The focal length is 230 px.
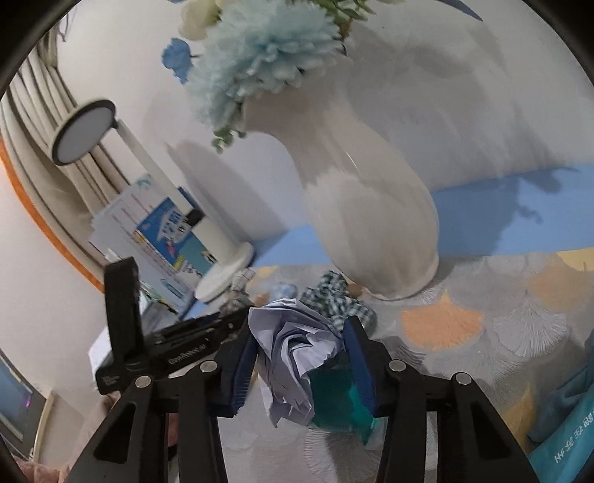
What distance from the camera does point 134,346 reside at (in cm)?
13.9

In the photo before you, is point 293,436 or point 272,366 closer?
point 272,366

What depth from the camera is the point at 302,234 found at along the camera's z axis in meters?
0.381

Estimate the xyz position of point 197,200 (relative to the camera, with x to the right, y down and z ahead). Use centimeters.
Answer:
(-24.1, -14.9, 48.9)

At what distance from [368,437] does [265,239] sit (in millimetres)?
422

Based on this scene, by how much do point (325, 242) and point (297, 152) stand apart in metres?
0.063

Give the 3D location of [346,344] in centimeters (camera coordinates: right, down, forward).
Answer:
(2.2, 3.9, 10.4)

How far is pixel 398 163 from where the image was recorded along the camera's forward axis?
123 mm

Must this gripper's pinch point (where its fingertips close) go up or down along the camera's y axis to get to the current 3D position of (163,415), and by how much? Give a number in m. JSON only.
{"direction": "down", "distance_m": 0.017}

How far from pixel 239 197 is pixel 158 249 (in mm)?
214

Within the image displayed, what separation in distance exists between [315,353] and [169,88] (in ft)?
1.529

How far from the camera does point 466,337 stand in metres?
0.108

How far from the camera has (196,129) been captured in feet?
1.085

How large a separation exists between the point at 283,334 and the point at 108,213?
509 mm

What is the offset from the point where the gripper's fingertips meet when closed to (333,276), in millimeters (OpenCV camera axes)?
(29, -25, 71)

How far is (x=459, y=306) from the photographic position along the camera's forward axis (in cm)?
12.7

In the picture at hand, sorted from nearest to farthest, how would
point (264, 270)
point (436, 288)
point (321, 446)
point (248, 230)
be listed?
1. point (321, 446)
2. point (436, 288)
3. point (264, 270)
4. point (248, 230)

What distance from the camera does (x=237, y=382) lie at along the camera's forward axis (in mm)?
71

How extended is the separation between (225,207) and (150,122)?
0.275 m

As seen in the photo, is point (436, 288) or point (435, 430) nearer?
point (435, 430)

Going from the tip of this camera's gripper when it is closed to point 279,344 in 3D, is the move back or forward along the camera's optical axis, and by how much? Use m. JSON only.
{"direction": "back", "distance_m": 0.028}

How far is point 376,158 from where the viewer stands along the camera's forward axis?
0.389 ft

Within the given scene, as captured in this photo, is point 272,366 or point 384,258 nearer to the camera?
point 272,366

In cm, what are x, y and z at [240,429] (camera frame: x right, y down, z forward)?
(-5.0, 14.1, 15.3)

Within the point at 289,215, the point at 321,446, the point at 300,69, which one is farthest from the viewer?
the point at 289,215

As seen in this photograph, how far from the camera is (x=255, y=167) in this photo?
0.350m

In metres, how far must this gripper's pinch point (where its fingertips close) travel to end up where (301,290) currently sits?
0.128
